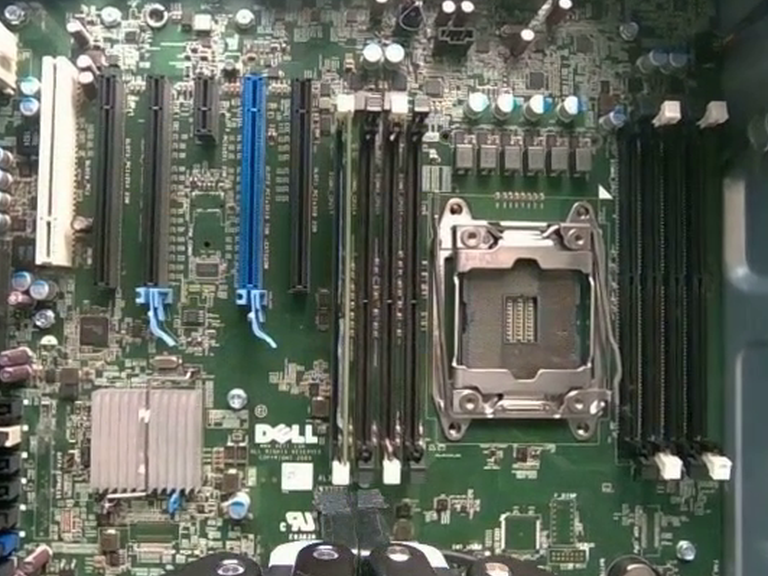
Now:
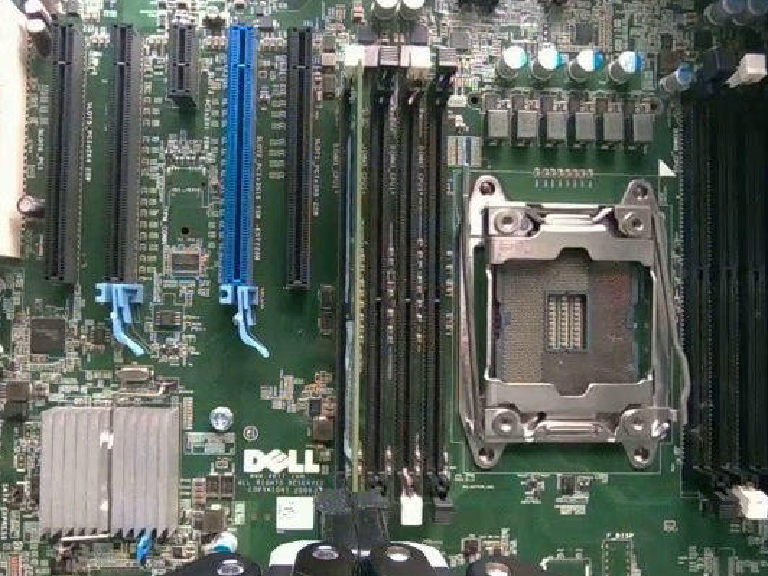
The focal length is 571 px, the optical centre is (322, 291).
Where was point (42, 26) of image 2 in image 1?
[91, 78]
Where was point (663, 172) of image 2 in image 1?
[602, 195]
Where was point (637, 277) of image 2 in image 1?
[579, 282]
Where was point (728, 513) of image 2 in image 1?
[649, 474]
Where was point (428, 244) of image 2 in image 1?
[406, 255]
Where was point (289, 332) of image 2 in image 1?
[292, 328]
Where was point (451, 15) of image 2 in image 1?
[426, 65]
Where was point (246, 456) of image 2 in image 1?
[257, 430]
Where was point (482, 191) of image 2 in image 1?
[452, 211]
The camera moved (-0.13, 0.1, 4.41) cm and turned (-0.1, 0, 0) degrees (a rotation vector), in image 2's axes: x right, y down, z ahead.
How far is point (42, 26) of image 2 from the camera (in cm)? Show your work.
In image 1: (91, 78)
Lens distortion: small
Without the rotation = (91, 78) rotated by (0.1, 0, 0) degrees = (91, 77)
Shift in y = 77 - 26 = 51 px
Pixels from centre = 77 - 291 = -214 px
Depth = (focal length * move down - pixels from centre * move ahead) / shift = (571 * 0.1 - (-214) * 4.41) / 51 = (57.1 - (-943.74)) / 51 = 1000.84 / 51 = 19.6 cm
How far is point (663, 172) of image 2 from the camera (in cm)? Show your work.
In image 1: (602, 195)
Lens distortion: small
Without the rotation = (602, 195) rotated by (0.1, 0, 0) degrees = (602, 194)
Shift in x = 602 - 663 = -61 px
Pixels from centre = 602 - 322 = 280 px
Depth = (focal length * move right - pixels from centre * move ahead) / shift = (571 * (-0.13) - 280 * 4.41) / (-61) = (-74.23 - 1234.8) / (-61) = -1309.03 / (-61) = 21.5 cm
